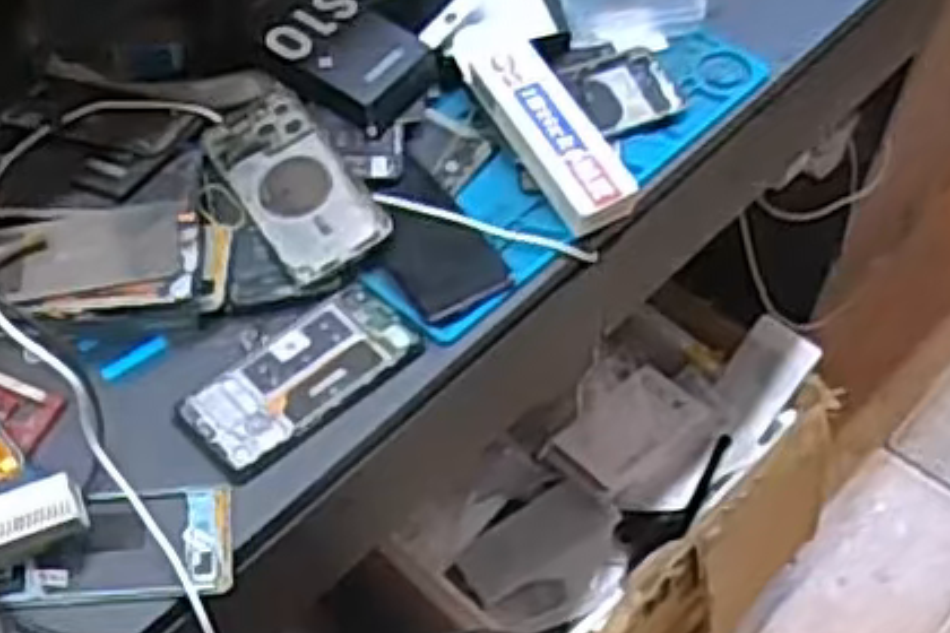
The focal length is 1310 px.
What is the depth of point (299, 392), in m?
0.835
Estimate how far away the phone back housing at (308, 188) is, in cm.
90.6
